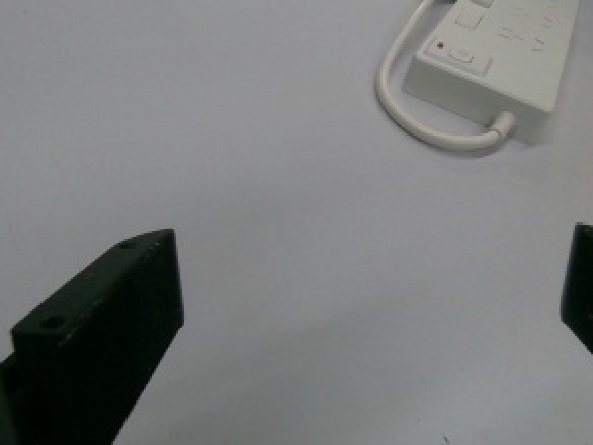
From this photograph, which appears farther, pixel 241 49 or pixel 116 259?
pixel 241 49

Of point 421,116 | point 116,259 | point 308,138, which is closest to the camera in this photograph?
point 116,259

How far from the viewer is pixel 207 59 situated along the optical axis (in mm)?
263

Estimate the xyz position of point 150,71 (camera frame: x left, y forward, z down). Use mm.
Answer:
(81, 248, -84)

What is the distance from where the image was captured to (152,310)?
86mm

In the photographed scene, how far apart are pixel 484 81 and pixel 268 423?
0.691 ft

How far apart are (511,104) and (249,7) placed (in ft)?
0.630

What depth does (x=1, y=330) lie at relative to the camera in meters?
0.148

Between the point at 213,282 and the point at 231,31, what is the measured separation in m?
0.190

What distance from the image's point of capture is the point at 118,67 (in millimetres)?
246

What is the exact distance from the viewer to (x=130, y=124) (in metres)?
0.218

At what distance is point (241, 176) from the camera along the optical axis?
8.07 inches

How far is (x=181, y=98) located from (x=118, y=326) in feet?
0.606

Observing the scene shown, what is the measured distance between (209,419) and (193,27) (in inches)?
9.52

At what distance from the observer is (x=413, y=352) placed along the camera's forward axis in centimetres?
15.9

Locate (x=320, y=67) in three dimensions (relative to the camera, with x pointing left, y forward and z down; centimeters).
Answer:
(-1.6, 27.3, -9.7)

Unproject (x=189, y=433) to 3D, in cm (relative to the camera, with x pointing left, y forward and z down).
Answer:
(3.2, 13.4, 6.4)

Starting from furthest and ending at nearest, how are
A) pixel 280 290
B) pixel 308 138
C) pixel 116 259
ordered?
pixel 308 138 → pixel 280 290 → pixel 116 259

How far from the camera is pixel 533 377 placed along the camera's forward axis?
0.158 m

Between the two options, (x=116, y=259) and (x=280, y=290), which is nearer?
(x=116, y=259)

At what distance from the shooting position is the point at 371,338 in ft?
0.526

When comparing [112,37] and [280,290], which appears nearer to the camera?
[280,290]

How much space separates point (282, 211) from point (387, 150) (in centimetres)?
7.3
